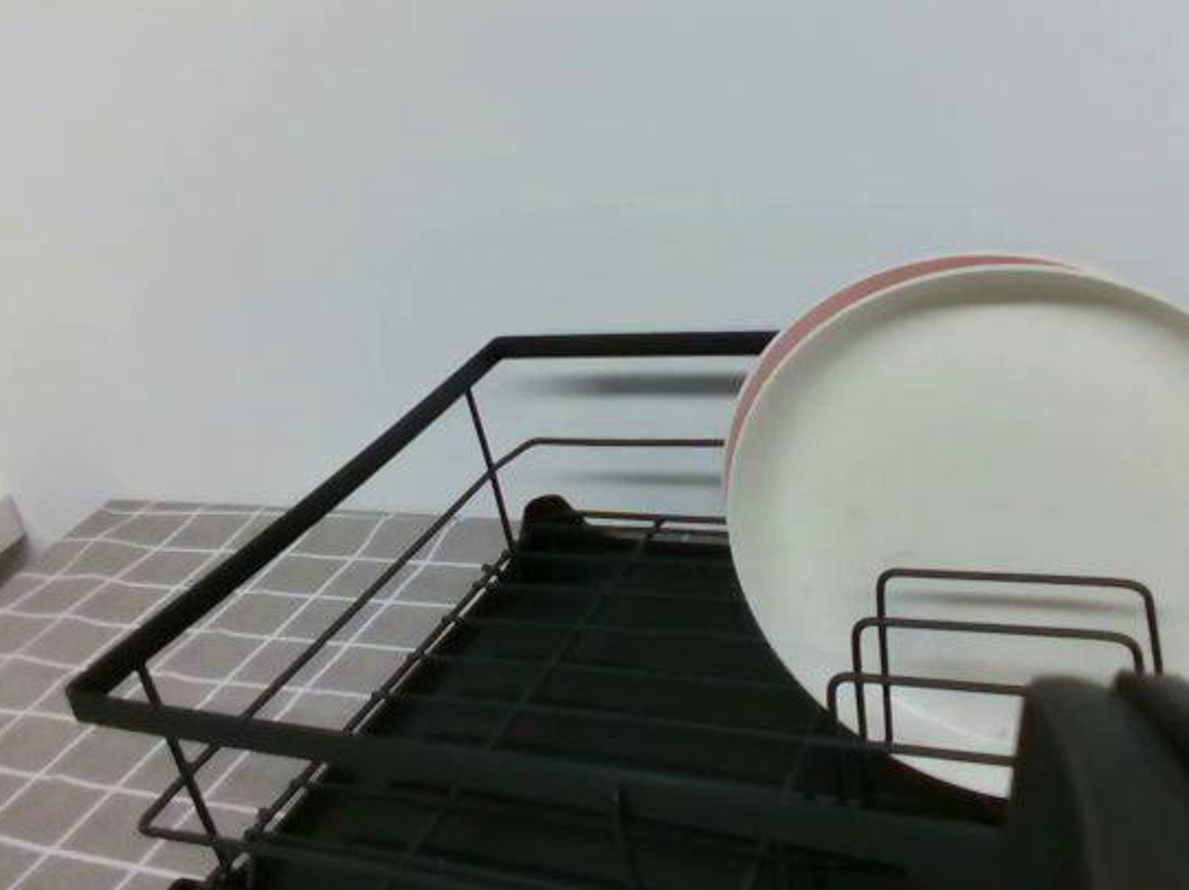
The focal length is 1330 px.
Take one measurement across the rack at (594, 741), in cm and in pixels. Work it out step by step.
Actual size ≈ 33.4 cm
Edges: (148, 620), (1157, 620)
Apparent size = 1157 − 148 = 1009 px
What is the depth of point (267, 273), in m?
0.733
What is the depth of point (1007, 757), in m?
0.424
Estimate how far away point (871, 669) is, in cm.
45.7
